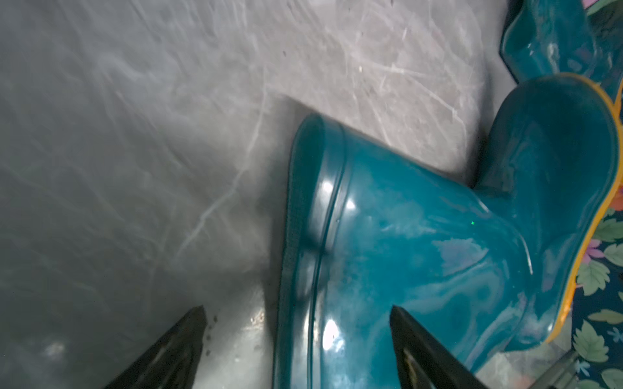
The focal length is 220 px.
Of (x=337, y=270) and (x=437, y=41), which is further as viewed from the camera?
(x=437, y=41)

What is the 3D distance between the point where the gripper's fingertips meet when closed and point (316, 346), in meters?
0.021

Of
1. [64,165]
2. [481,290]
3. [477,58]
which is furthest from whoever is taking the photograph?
[477,58]

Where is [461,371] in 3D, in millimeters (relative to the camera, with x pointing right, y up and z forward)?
(44, -46, 60)

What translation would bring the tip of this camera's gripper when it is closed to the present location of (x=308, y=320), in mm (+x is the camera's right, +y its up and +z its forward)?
(2, -5, 6)

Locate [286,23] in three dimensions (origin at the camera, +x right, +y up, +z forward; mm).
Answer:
(-10, 87, 118)

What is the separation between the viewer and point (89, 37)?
0.079 m

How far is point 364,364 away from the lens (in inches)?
4.75

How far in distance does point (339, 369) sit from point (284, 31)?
0.170 m

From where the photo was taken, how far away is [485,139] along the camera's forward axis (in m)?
0.243

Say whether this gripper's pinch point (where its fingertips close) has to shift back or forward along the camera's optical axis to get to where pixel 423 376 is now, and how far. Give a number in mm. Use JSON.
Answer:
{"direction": "back", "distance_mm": 20}

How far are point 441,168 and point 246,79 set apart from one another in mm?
179

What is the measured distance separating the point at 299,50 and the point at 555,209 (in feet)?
0.728

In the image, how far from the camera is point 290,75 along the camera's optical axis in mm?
119

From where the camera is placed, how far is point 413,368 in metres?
0.079

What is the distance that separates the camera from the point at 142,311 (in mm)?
87

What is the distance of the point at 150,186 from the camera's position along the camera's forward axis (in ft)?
0.289

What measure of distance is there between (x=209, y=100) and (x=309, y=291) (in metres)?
0.094

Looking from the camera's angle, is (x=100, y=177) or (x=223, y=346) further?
(x=223, y=346)

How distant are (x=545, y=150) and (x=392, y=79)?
0.459ft

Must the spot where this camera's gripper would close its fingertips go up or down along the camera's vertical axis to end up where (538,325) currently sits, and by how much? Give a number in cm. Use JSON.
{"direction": "down", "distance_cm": 5.0}

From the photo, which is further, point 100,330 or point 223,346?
point 223,346

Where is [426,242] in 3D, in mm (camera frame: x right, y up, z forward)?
(76, -29, 135)

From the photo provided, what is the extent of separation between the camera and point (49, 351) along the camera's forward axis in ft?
0.242

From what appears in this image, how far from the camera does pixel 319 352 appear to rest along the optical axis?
105 millimetres

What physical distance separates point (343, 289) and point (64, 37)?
0.482 feet

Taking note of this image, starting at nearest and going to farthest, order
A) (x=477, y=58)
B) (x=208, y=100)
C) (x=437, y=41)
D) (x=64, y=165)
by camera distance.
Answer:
(x=64, y=165)
(x=208, y=100)
(x=437, y=41)
(x=477, y=58)
